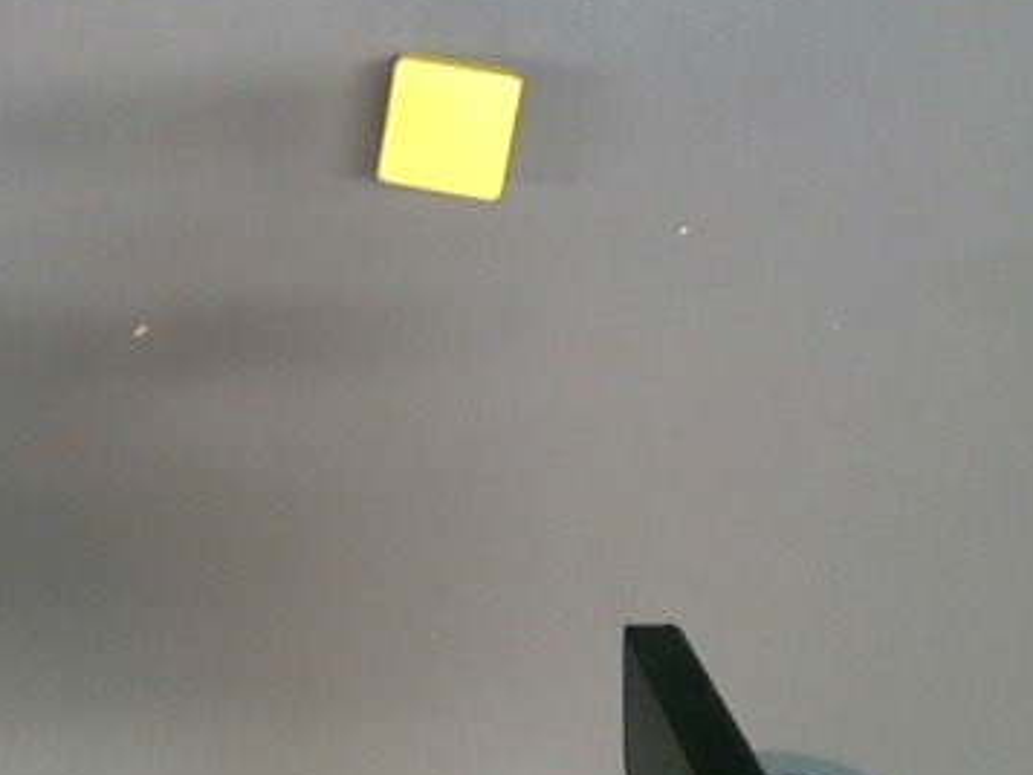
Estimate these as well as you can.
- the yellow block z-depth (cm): 44
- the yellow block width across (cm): 5
